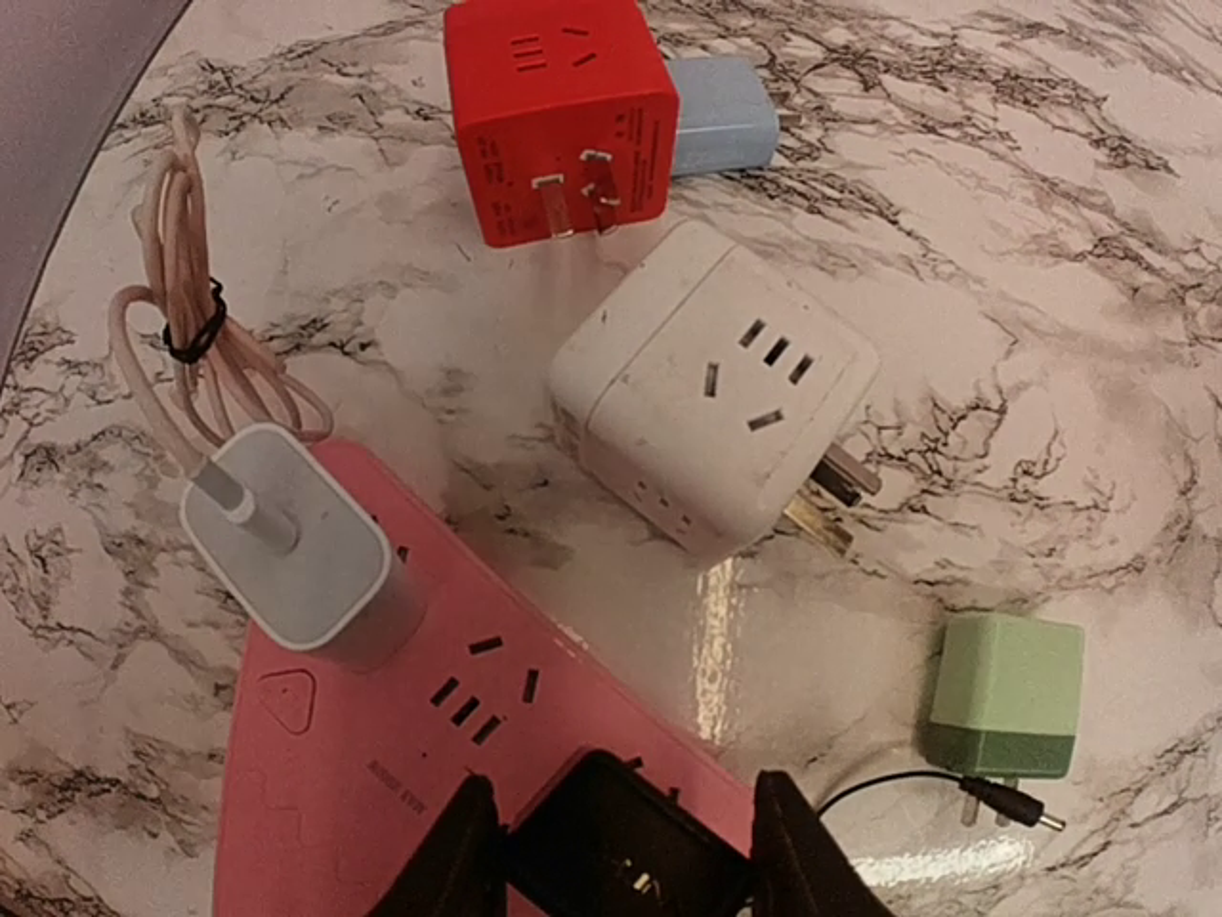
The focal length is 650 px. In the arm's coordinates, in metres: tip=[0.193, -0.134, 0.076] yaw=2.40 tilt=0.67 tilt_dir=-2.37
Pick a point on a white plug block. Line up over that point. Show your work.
White plug block: at (711, 383)
Going straight down, the gripper lands at: (629, 807)
Gap right in the picture ≈ 0.019 m
Gap up in the picture ≈ 0.077 m
Picture right, in the arm's axes = (cos(yaw), sin(yaw)) = (cos(2.40), sin(2.40)) = (-0.737, 0.675)
Picture up, in the arm's axes = (-sin(yaw), cos(yaw)) = (-0.675, -0.737)
Move = gap right × picture right + gap up × picture up = 0.019 × (-0.737, 0.675) + 0.077 × (-0.675, -0.737) = (-0.066, -0.044) m
Target = tip + move = (0.193, -0.134) + (-0.066, -0.044) = (0.127, -0.178) m
Length of the move = √((-0.066)² + (-0.044)²) = 0.079 m
Lined up before moving (within 0.02 m)? 0.079 ≥ 0.02, so no
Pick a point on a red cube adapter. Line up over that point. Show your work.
Red cube adapter: at (562, 90)
Going straight down, the gripper lands at: (629, 807)
Gap right in the picture ≈ -0.014 m
Gap up in the picture ≈ 0.160 m
Picture right, in the arm's axes = (cos(yaw), sin(yaw)) = (cos(2.40), sin(2.40)) = (-0.737, 0.675)
Picture up, in the arm's axes = (-sin(yaw), cos(yaw)) = (-0.675, -0.737)
Move = gap right × picture right + gap up × picture up = -0.014 × (-0.737, 0.675) + 0.160 × (-0.675, -0.737) = (-0.098, -0.127) m
Target = tip + move = (0.193, -0.134) + (-0.098, -0.127) = (0.095, -0.261) m
Length of the move = √((-0.098)² + (-0.127)²) = 0.160 m
Lined up before moving (within 0.02 m)? 0.160 ≥ 0.02, so no
